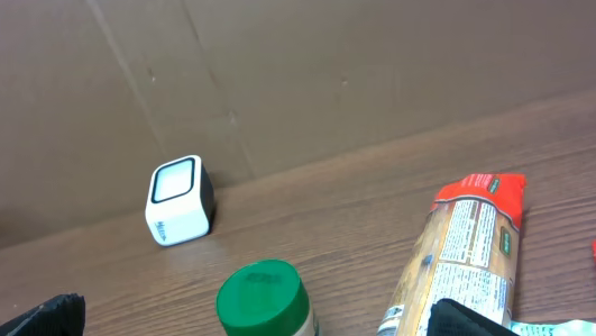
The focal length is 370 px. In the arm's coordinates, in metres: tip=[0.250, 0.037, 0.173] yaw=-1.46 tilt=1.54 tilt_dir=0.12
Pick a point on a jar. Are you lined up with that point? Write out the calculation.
Jar: pixel (265, 311)
Spot straight below the gripper: below the image
Error right in the image ≈ -0.034 m
Error up in the image ≈ 0.109 m
Image right, in the arm's axes = (cos(yaw), sin(yaw)) = (cos(-1.46), sin(-1.46)) = (0.111, -0.994)
Image up, in the arm's axes = (-sin(yaw), cos(yaw)) = (0.994, 0.111)
Move = error right × image right + error up × image up = -0.034 × (0.111, -0.994) + 0.109 × (0.994, 0.111) = (0.105, 0.046) m
New position = tip + move = (0.250, 0.037) + (0.105, 0.046) = (0.355, 0.083) m
Distance to move = √(0.105² + 0.046²) = 0.115 m
Lined up (within 0.02 m)? 0.115 ≥ 0.02, so no
